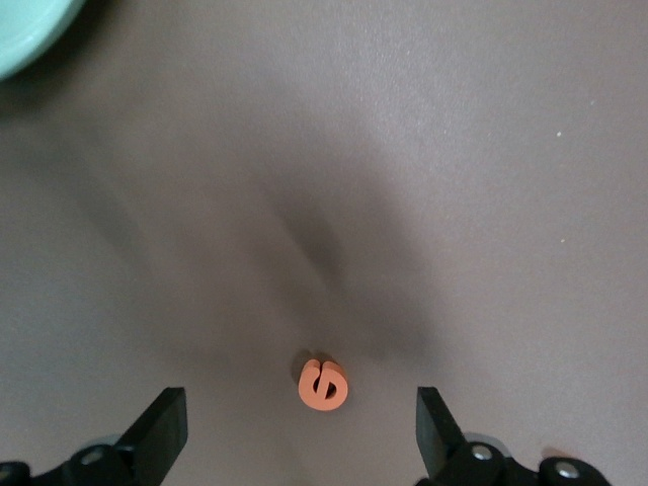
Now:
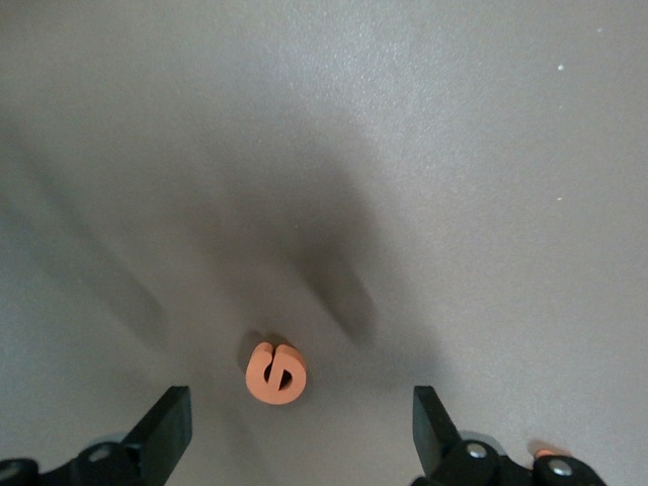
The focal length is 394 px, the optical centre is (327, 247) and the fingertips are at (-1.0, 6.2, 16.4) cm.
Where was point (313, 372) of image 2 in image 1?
[353, 383]
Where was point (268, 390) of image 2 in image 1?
[317, 399]
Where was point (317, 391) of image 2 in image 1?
[357, 399]
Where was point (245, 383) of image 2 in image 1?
[298, 393]
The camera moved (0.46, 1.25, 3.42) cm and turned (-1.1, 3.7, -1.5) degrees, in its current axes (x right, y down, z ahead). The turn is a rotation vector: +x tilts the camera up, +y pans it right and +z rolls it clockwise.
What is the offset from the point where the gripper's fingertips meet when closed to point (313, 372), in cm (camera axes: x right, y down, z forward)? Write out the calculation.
Same point in image 1: (353, 383)
Lens distortion: small
Without the rotation = (353, 383) rotated by (1.1, -3.7, 1.5) degrees = (324, 375)
Parallax in x = 324 - 313 = 11 px
Pixels from centre = 324 - 327 = -3 px
Depth = (focal length * move right - pixels from centre * move ahead) / parallax = (394 * 0.46 - (-3) * 3.42) / 11 = (181.24 - (-10.26)) / 11 = 191.5 / 11 = 17.4 cm
Right of the camera = (x - centre x) * depth / focal length = (313 - 327) * 17.4 / 394 = -0.6 cm
Down from the camera = (y - centre y) * depth / focal length = (372 - 247) * 17.4 / 394 = 5.5 cm
Offset = (right, down, depth) - fingertips = (-0.6, 5.5, 17.4) - (-1.0, 6.2, 16.4) = (0.4, -0.7, 1.0) cm
Between the fingers? maybe
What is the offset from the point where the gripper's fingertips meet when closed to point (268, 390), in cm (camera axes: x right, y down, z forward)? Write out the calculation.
Same point in image 1: (317, 399)
Lens distortion: small
Without the rotation = (317, 399) rotated by (1.1, -3.7, 1.5) degrees = (288, 390)
Parallax in x = 288 - 268 = 20 px
Pixels from centre = 288 - 327 = -39 px
Depth = (focal length * move right - pixels from centre * move ahead) / parallax = (394 * 0.46 - (-39) * 3.42) / 20 = (181.24 - (-133.38)) / 20 = 314.62 / 20 = 15.7 cm
Right of the camera = (x - centre x) * depth / focal length = (268 - 327) * 15.7 / 394 = -2.4 cm
Down from the camera = (y - centre y) * depth / focal length = (390 - 247) * 15.7 / 394 = 5.7 cm
Offset = (right, down, depth) - fingertips = (-2.4, 5.7, 15.7) - (-1.0, 6.2, 16.4) = (-1.4, -0.5, -0.7) cm
Between the fingers? yes
